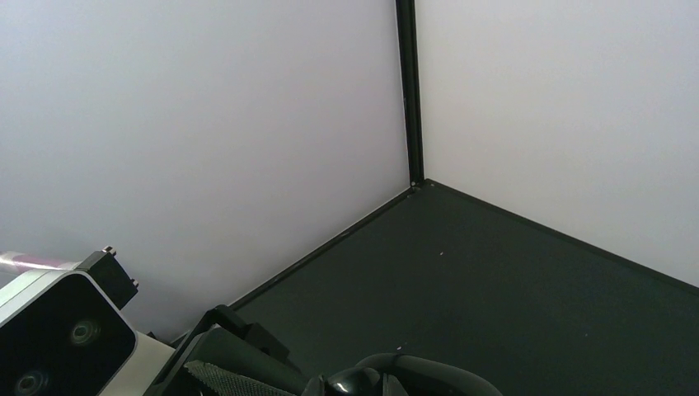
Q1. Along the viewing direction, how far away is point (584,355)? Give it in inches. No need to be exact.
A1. about 20in

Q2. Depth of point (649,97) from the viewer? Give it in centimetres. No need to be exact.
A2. about 51cm

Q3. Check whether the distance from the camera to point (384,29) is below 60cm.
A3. no

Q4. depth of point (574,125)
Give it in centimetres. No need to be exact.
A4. about 60cm

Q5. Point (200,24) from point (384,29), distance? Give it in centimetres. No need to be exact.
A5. about 39cm

